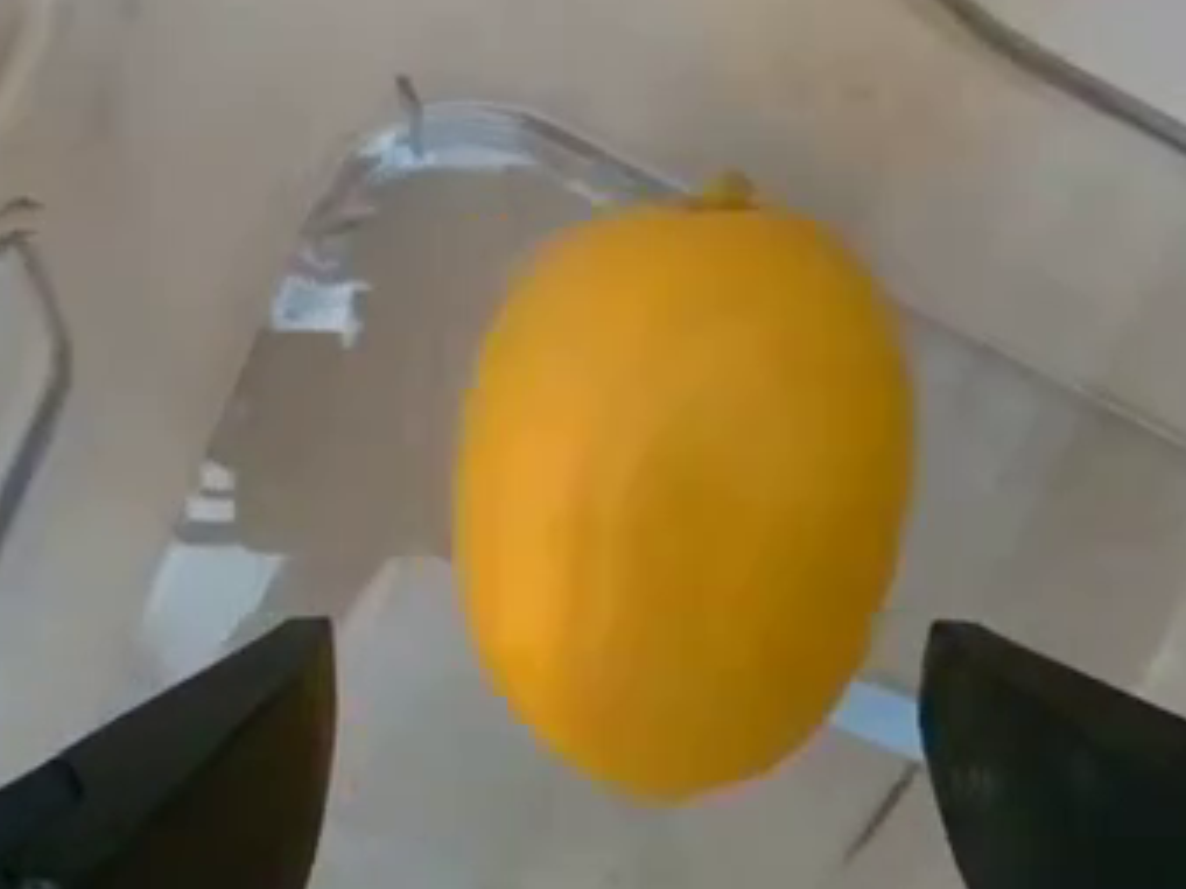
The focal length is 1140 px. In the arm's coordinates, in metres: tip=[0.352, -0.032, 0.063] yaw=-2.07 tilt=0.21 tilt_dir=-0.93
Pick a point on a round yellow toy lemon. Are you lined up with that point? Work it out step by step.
Round yellow toy lemon: at (690, 495)
Spot straight below the gripper: (551, 590)
Offset right in the picture ≈ 0.017 m
Offset up in the picture ≈ 0.011 m
Picture right, in the arm's axes = (cos(yaw), sin(yaw)) = (cos(-2.07), sin(-2.07)) = (-0.479, -0.878)
Picture up, in the arm's axes = (-sin(yaw), cos(yaw)) = (0.878, -0.479)
Move = offset right × picture right + offset up × picture up = 0.017 × (-0.479, -0.878) + 0.011 × (0.878, -0.479) = (0.002, -0.020) m
New position = tip + move = (0.352, -0.032) + (0.002, -0.020) = (0.354, -0.052) m
Length of the move = √(0.002² + (-0.020)²) = 0.02010 m
Lined up (within 0.02 m)? 0.02010 ≥ 0.02, so no
